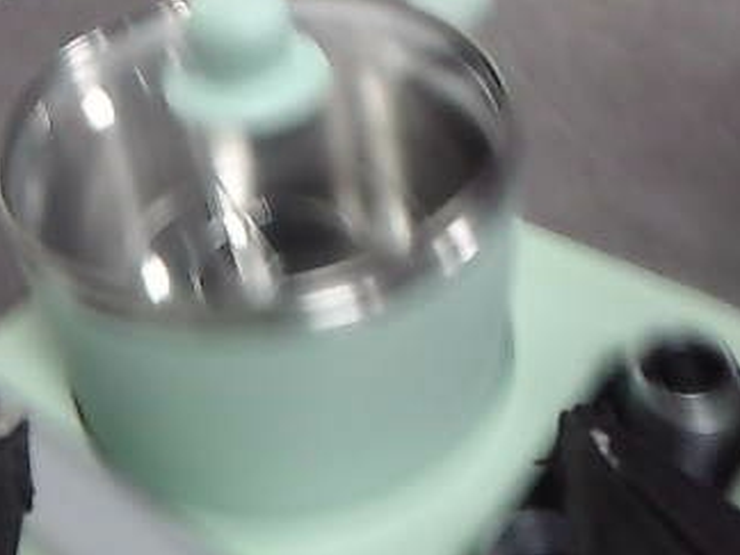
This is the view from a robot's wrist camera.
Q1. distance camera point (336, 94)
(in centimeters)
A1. Approximately 37.0 cm.

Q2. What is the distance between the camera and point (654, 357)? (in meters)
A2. Approximately 0.331 m.

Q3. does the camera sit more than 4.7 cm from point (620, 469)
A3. Yes.

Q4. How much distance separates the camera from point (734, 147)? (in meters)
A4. Approximately 0.518 m.

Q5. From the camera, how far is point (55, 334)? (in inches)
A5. Approximately 12.1 in.

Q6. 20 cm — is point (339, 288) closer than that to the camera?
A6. No.

